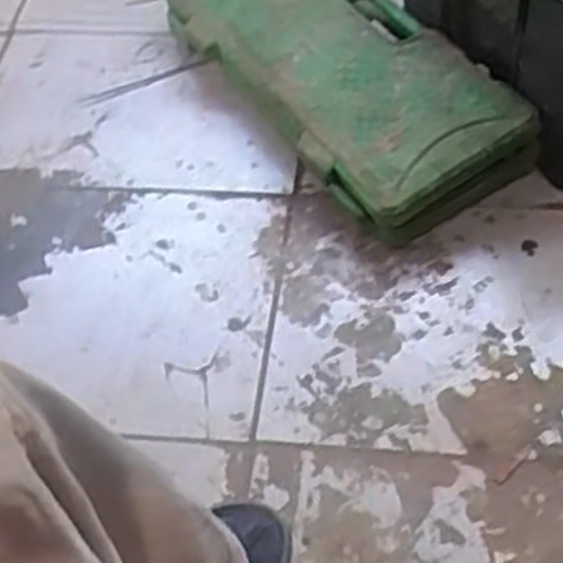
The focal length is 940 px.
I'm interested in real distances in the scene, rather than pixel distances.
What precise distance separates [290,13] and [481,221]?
0.32 meters

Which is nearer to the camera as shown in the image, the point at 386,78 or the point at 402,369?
the point at 402,369

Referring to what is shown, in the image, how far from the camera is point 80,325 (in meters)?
0.93

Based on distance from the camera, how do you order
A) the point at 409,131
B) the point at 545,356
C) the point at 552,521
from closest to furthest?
the point at 552,521 < the point at 545,356 < the point at 409,131

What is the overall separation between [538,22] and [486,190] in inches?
6.78

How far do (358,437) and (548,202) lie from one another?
0.33m

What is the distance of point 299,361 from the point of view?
0.88 metres

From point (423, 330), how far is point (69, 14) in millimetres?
673

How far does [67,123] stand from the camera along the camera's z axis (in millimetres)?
1120

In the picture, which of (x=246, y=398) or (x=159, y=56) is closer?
(x=246, y=398)

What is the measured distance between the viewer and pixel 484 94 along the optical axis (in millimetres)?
948

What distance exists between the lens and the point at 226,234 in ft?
3.25

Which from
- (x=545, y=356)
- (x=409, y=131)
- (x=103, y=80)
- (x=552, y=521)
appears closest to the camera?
(x=552, y=521)

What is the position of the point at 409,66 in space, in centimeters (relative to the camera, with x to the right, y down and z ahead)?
(13.3, -22.3, 97.2)

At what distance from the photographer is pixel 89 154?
3.594 ft

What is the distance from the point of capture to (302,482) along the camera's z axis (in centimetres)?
80.7

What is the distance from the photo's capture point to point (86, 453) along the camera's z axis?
15.64 inches

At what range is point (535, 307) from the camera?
884 millimetres

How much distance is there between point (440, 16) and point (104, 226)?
442mm

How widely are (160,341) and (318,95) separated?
303 millimetres

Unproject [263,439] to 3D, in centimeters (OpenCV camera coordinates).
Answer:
(-1.6, 14.0, 83.6)

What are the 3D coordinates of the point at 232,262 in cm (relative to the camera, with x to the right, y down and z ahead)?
(-5.0, -2.0, 96.8)

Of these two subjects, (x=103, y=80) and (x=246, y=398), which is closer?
(x=246, y=398)
